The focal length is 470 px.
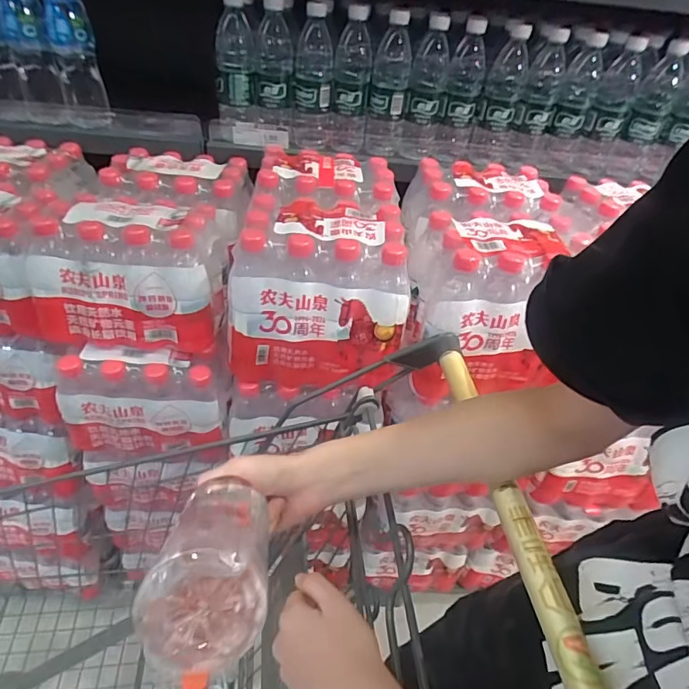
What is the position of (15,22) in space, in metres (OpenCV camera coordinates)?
(-0.518, -0.507, 0.745)

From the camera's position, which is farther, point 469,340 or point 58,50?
point 58,50

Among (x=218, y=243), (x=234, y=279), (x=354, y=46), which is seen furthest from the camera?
(x=354, y=46)

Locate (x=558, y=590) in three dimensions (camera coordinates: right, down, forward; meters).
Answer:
(0.159, 0.182, 0.351)

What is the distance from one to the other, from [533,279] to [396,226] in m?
0.200

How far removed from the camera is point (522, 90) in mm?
858

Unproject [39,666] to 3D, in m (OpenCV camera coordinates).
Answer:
(-0.470, 0.496, 0.728)

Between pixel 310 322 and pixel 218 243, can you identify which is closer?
pixel 310 322

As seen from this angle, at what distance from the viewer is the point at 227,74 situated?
80.0cm

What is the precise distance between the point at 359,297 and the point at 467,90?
51.2 centimetres

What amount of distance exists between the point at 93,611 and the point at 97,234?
616mm

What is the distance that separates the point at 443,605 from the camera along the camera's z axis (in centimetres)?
126.2

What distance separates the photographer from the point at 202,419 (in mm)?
724

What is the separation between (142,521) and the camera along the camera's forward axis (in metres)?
0.936

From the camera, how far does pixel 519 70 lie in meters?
0.848

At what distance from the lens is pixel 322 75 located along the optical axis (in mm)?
826

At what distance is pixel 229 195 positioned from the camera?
76.8 cm

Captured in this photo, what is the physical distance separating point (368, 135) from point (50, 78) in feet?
1.833

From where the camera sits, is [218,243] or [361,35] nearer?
[218,243]

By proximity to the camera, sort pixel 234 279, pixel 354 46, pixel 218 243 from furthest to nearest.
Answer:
pixel 354 46, pixel 218 243, pixel 234 279

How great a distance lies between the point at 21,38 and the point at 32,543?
923 millimetres

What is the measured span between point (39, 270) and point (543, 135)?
34.90 inches

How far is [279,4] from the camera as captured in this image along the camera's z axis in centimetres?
77.4
